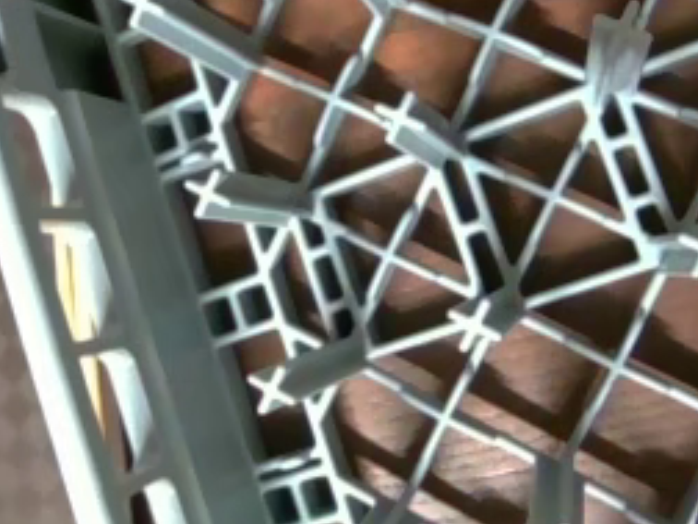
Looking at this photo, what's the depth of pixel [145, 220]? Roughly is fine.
about 293 millimeters
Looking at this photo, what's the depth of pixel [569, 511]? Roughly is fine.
about 253 millimeters
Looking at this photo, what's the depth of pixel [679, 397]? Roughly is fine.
about 272 millimeters
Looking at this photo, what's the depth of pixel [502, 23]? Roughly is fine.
about 282 millimeters
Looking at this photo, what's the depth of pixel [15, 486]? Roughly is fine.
about 340 millimeters
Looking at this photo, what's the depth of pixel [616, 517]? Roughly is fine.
about 285 millimeters
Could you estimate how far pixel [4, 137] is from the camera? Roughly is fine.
about 238 millimeters
